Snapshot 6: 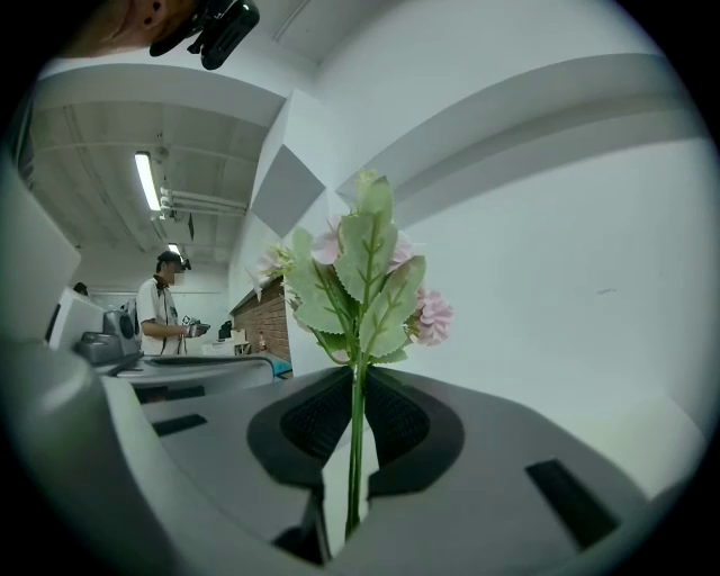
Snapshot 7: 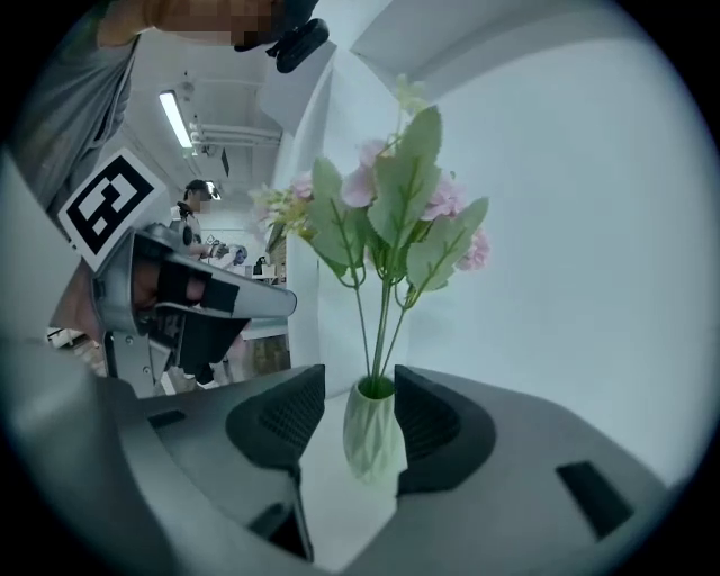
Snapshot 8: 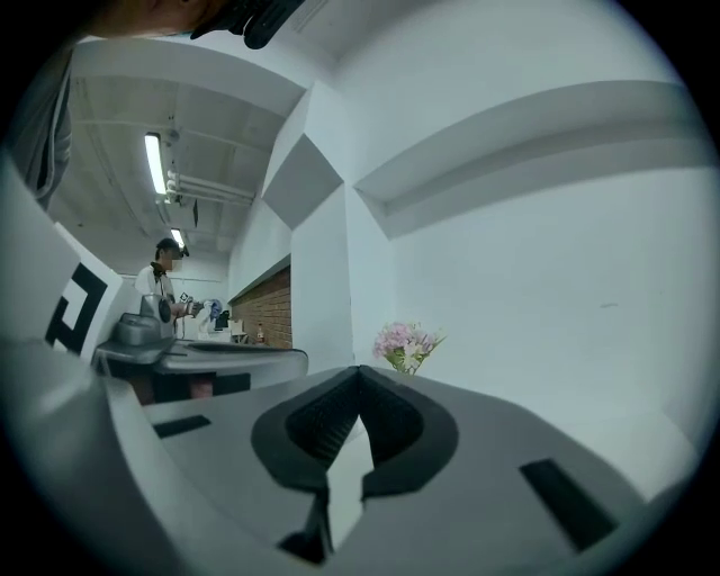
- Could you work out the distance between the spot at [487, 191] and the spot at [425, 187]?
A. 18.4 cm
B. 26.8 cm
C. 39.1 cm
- A
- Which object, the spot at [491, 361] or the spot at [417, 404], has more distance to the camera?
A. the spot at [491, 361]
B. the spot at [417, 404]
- A
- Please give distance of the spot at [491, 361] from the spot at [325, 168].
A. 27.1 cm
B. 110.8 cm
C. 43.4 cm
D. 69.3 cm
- D
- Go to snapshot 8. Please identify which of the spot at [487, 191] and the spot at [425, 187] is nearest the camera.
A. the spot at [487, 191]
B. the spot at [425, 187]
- A
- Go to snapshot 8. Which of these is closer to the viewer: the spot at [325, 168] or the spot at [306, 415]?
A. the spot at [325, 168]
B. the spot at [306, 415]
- B
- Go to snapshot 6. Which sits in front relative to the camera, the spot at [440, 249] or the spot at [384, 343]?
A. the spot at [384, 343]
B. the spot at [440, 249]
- A
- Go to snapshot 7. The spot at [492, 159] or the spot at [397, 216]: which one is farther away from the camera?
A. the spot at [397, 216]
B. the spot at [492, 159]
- B
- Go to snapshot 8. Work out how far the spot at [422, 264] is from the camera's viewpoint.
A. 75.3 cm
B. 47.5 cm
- B
